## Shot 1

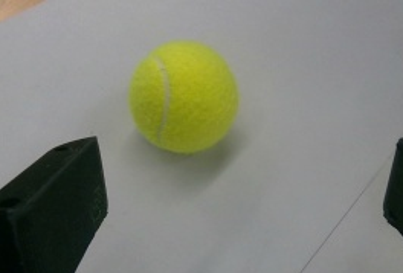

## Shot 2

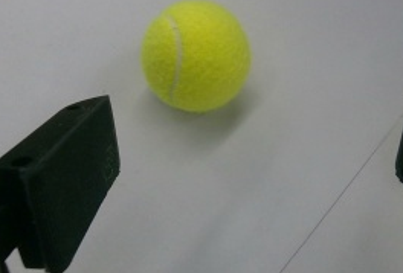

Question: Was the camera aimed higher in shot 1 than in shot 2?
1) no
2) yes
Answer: 2

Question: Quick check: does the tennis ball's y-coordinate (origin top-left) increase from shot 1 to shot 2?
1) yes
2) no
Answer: 2

